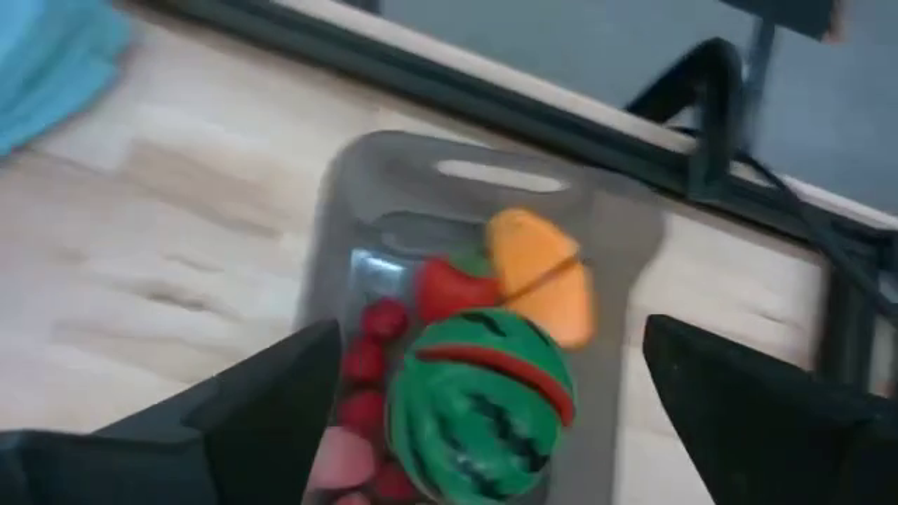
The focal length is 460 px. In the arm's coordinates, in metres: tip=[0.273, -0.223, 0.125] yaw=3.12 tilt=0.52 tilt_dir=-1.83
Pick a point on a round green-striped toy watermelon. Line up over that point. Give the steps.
Round green-striped toy watermelon: at (481, 400)
Spot straight below the gripper: (461, 330)
Offset right in the image ≈ 0.005 m
Offset up in the image ≈ -0.023 m
Image right, in the arm's axes = (cos(yaw), sin(yaw)) = (cos(3.12), sin(3.12)) = (-1.000, 0.022)
Image up, in the arm's axes = (-sin(yaw), cos(yaw)) = (-0.022, -1.000)
Move = offset right × image right + offset up × image up = 0.005 × (-1.000, 0.022) + (-0.023) × (-0.022, -1.000) = (-0.004, 0.023) m
Goal = tip + move = (0.273, -0.223) + (-0.004, 0.023) = (0.269, -0.200) m
Distance to move = √((-0.004)² + 0.023²) = 0.023 m
Lined up before the move (within 0.02 m)? 0.023 ≥ 0.02, so no
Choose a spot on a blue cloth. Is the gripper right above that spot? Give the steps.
Blue cloth: at (63, 39)
Spot straight below the gripper: (461, 330)
Offset right in the image ≈ -0.187 m
Offset up in the image ≈ 0.140 m
Image right, in the arm's axes = (cos(yaw), sin(yaw)) = (cos(3.12), sin(3.12)) = (-1.000, 0.022)
Image up, in the arm's axes = (-sin(yaw), cos(yaw)) = (-0.022, -1.000)
Move = offset right × image right + offset up × image up = -0.187 × (-1.000, 0.022) + 0.140 × (-0.022, -1.000) = (0.184, -0.144) m
Goal = tip + move = (0.273, -0.223) + (0.184, -0.144) = (0.457, -0.367) m
Distance to move = √(0.184² + (-0.144)²) = 0.234 m
Lined up (within 0.02 m)? 0.234 ≥ 0.02, so no
